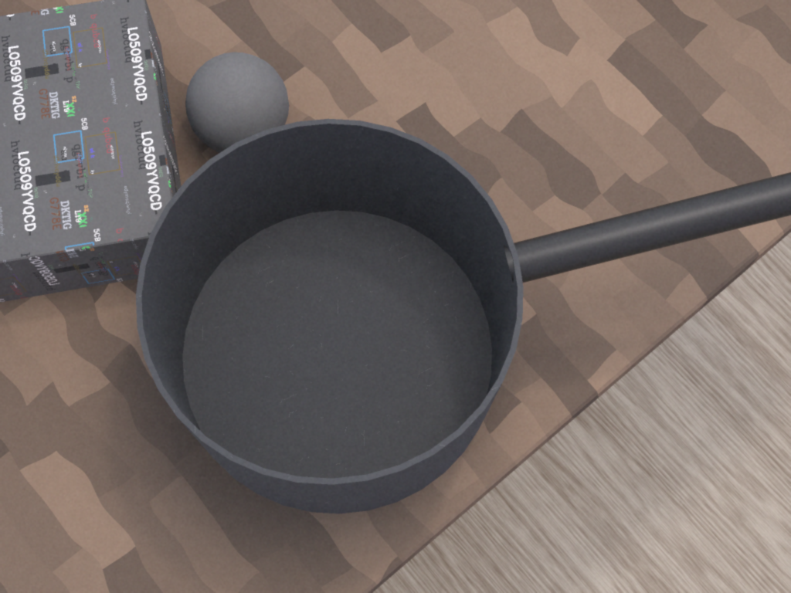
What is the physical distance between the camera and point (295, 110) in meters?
0.754

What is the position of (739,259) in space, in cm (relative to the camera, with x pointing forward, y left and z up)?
(72.3, -21.8, 2.4)

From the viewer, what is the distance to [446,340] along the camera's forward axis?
2.292 ft

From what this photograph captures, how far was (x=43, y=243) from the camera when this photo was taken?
2.150 ft

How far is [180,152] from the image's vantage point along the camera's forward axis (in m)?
0.743

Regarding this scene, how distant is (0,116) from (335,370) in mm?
251

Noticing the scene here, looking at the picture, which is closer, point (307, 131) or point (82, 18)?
point (307, 131)

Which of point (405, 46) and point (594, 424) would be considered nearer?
point (405, 46)

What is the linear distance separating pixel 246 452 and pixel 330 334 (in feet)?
0.287

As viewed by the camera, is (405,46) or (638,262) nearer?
(638,262)

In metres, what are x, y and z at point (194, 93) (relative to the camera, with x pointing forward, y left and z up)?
(0.697, 0.123, 0.124)

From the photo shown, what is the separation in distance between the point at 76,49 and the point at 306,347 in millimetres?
229

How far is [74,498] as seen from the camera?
668mm

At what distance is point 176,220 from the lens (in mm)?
620

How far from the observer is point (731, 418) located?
1475mm

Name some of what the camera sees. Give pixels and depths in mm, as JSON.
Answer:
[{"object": "pot", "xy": [360, 304], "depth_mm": 705}]

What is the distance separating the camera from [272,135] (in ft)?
2.042

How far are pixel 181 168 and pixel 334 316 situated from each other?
14.3cm
